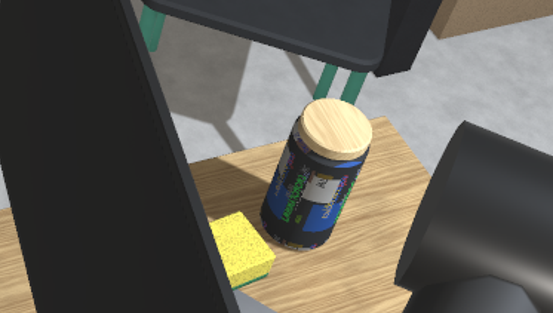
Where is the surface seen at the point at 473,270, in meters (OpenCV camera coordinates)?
(0.112, 0.065, 0.772)

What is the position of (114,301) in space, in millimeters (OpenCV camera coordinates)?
(-107, 96, 882)

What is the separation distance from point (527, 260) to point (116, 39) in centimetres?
28.6

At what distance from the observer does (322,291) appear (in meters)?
1.354

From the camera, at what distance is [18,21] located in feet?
3.593

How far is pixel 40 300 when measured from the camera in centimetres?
108.2

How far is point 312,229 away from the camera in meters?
1.354

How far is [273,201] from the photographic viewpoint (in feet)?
4.446

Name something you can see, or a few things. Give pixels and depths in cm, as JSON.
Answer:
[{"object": "jar", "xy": [316, 174], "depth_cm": 129.7}, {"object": "monitor", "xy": [98, 291], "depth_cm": 91.7}]

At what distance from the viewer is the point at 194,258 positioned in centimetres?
73.1

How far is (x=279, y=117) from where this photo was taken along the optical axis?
9.386ft

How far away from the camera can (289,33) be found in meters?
2.331
